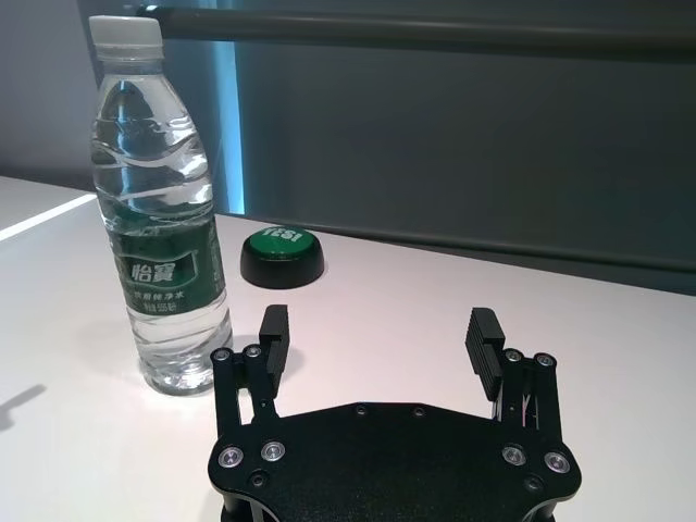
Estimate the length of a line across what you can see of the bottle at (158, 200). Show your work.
Physical span: about 6.1 cm
Edge pixels: (101, 213), (211, 190)
Span in pixels = sqrt((211 - 101)^2 + (213 - 190)^2) = 112 px
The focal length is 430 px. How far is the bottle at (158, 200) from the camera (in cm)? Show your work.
Depth = focal length * physical span / span in pixels = 430 * 6.1 / 112 = 23.4 cm
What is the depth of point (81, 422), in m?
0.268
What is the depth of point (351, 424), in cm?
10.9
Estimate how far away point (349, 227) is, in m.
0.875
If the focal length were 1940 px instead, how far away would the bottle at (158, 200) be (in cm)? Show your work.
Depth = focal length * physical span / span in pixels = 1940 * 6.1 / 112 = 105.7 cm
